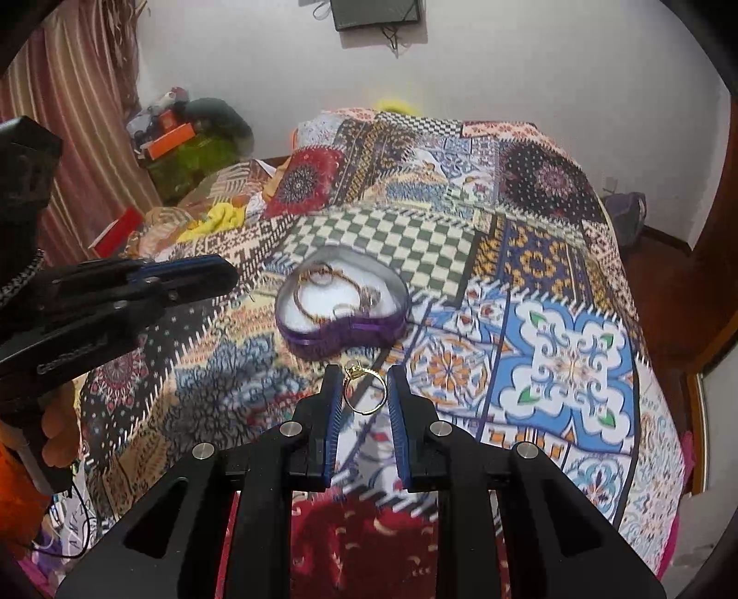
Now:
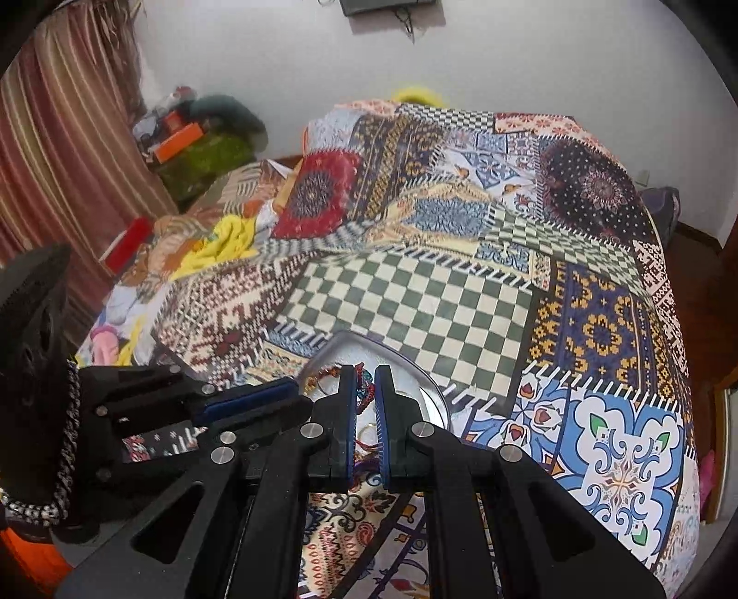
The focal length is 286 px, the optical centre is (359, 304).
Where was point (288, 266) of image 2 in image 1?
[282, 221]
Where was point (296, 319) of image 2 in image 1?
[289, 252]
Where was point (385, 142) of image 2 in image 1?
[365, 141]
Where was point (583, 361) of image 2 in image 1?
[520, 278]
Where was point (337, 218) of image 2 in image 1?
[320, 203]
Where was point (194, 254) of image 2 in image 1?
[190, 231]
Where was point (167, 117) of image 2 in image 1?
[161, 115]
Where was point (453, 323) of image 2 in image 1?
[412, 250]
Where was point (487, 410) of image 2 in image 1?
[440, 305]
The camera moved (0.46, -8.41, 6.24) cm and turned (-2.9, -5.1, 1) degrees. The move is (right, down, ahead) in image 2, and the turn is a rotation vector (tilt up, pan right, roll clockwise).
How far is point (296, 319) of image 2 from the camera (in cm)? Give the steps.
Same point in image 1: (289, 252)
Lens distortion: small
Corrected for the turn = (289, 252) rotated by (2.9, 5.1, -1) degrees = (314, 239)
Shift in y = 239 - 319 = -80 px
Pixels from centre = 239 - 304 = -65 px
Depth = (focal length * move down - pixels from centre * move ahead) / shift = (286 * (-8.41) - (-65) * 6.24) / (-80) = (-2405.26 - (-405.6)) / (-80) = -1999.66 / (-80) = 25.0 cm
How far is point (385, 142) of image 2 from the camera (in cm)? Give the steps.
Same point in image 1: (365, 141)
Lens distortion: too large to triangulate
Depth by eye ≈ 50.3 cm
